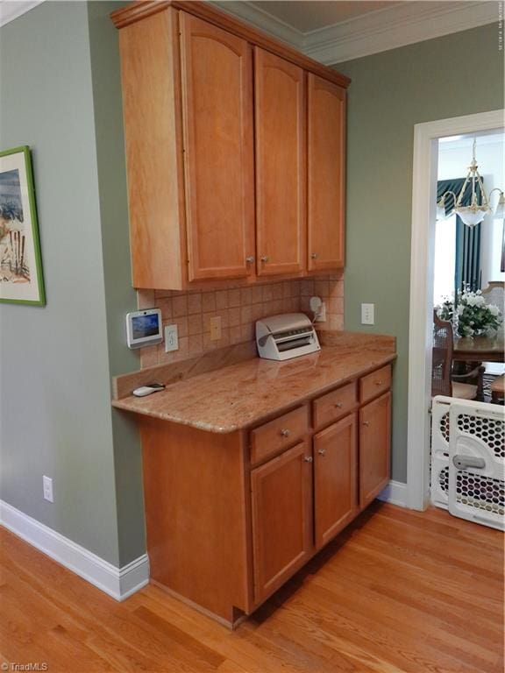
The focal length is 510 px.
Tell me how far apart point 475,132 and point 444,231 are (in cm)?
415

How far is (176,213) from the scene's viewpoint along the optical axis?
196 centimetres

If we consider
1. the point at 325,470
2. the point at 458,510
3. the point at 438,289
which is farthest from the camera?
the point at 438,289

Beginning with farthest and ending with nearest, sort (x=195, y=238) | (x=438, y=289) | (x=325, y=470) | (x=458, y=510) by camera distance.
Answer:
(x=438, y=289), (x=458, y=510), (x=325, y=470), (x=195, y=238)

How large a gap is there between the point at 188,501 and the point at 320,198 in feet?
5.52

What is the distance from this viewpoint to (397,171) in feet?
9.13

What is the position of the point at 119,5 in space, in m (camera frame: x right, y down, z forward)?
(-0.52, -1.30, 2.01)

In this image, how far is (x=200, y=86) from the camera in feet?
6.51

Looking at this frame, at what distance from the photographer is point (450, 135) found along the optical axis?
2.59 m

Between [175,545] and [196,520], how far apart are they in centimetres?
21

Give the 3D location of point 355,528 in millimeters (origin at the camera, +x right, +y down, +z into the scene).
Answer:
(555, 1036, 2756)

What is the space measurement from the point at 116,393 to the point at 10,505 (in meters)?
1.23

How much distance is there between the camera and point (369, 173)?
288 centimetres

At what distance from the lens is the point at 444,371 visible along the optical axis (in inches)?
142

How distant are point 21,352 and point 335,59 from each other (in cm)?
233

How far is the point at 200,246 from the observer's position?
2041 mm

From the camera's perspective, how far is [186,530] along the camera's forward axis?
6.94ft

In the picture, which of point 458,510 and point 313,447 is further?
point 458,510

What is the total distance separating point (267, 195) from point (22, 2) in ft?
4.23

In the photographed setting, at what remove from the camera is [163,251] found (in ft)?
6.63

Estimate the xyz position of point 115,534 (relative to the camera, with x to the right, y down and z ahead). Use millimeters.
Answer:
(-590, 850, 2201)

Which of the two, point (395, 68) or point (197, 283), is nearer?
point (197, 283)

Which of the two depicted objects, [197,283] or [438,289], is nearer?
[197,283]
